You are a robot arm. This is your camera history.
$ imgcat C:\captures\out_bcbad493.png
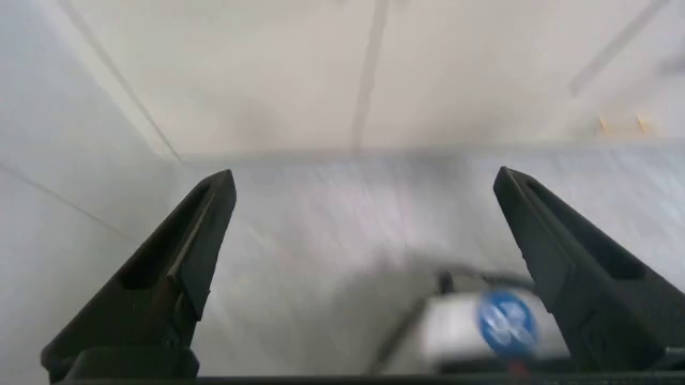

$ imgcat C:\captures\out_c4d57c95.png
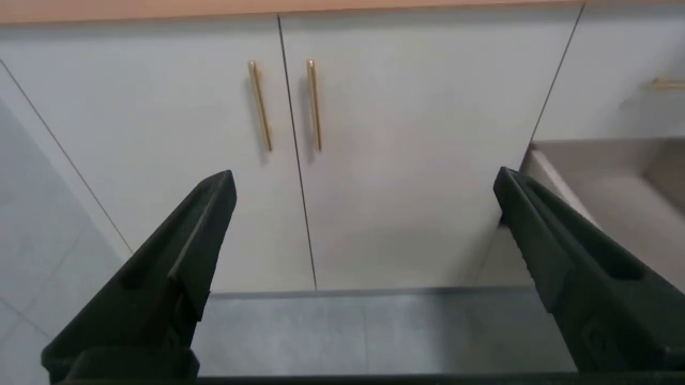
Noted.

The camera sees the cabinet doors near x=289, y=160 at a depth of 59.3 centimetres.
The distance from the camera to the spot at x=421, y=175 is 62.6 centimetres.
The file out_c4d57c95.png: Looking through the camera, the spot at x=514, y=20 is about 44.7 centimetres away.
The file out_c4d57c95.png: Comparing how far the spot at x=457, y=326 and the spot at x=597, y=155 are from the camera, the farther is the spot at x=457, y=326.
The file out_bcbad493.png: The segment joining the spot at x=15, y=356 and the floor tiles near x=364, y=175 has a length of 71.3 centimetres.
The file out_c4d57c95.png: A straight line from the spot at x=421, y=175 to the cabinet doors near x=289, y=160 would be 23.5 centimetres long.
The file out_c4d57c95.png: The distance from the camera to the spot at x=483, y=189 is 65.4 centimetres.
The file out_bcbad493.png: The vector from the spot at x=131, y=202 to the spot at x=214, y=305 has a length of 29.4 centimetres.
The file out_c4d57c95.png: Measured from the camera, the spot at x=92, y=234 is 66.2 centimetres away.
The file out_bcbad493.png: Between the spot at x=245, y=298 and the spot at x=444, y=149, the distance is 56.6 centimetres.
